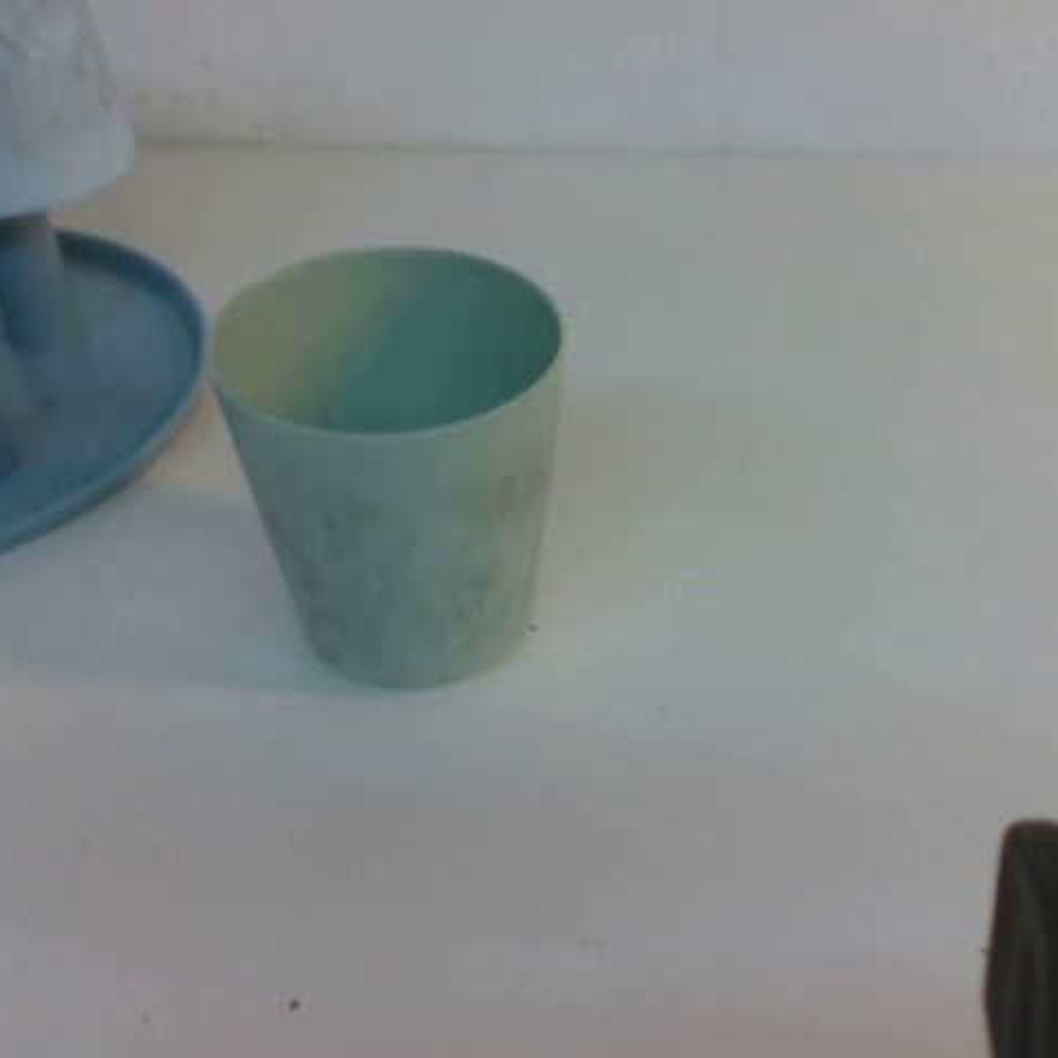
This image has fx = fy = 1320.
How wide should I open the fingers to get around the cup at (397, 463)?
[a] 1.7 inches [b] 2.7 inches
b
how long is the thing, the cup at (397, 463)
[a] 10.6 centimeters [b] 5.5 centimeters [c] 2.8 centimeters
a
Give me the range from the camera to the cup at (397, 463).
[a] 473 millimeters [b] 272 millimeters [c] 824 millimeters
b
